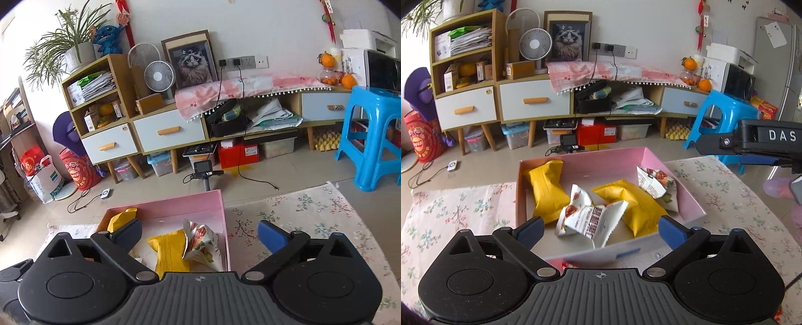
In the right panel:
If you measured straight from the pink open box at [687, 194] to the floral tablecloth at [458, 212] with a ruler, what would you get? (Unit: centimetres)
38.3 cm
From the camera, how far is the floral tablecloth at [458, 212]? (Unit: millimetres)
248 mm
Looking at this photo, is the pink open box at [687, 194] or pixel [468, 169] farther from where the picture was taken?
pixel [468, 169]
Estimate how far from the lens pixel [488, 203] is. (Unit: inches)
10.9 in
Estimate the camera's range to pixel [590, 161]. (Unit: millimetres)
352 mm
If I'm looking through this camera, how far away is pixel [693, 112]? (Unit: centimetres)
115.5 cm
